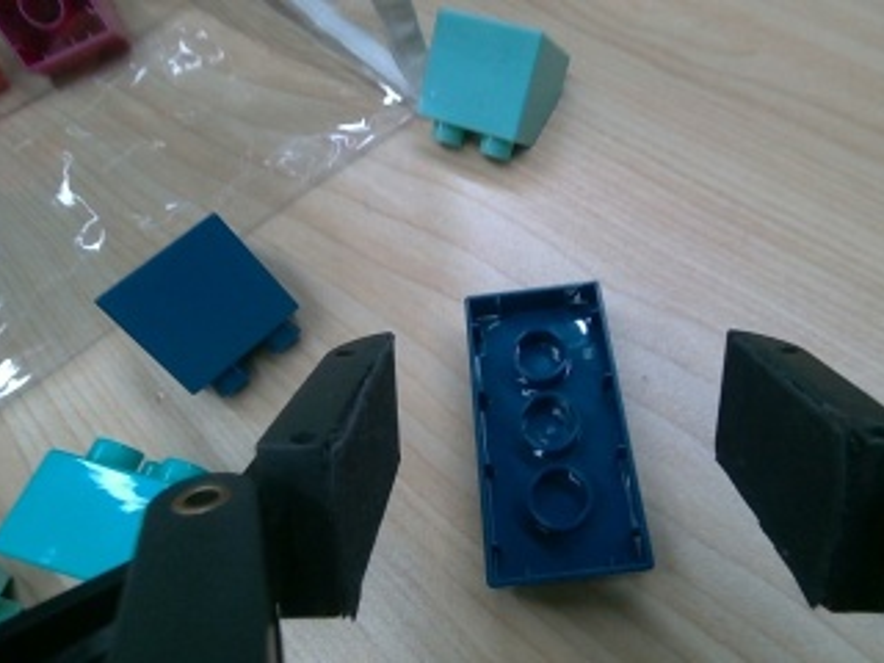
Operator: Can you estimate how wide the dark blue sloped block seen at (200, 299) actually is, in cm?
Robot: 3.1 cm
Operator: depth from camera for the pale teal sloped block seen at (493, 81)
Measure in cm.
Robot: 16.2 cm
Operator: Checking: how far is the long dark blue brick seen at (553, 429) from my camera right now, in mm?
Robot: 130 mm
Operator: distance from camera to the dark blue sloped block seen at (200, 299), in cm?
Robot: 13.5 cm
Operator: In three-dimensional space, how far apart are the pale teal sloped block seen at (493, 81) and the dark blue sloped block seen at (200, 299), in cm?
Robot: 9.3 cm
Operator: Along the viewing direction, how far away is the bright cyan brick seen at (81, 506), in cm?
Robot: 10.7 cm
